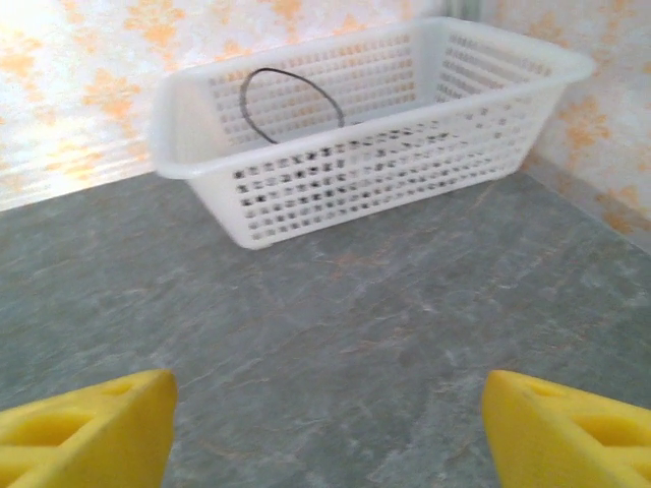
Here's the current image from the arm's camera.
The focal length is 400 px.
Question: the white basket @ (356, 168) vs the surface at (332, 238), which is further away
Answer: the surface at (332, 238)

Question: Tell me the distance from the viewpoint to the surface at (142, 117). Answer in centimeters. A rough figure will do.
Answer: 46 centimeters

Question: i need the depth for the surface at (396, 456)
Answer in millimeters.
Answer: 204 millimeters

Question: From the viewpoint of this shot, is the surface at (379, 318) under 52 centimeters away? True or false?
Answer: true

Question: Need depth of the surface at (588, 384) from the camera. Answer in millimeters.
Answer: 220 millimeters

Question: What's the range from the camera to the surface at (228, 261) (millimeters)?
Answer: 342 millimeters

